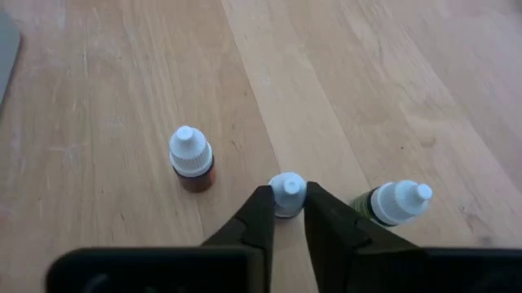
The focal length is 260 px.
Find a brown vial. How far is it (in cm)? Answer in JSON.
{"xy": [189, 146], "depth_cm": 9.8}
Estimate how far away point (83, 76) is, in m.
0.154
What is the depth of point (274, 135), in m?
0.152
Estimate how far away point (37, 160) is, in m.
0.129
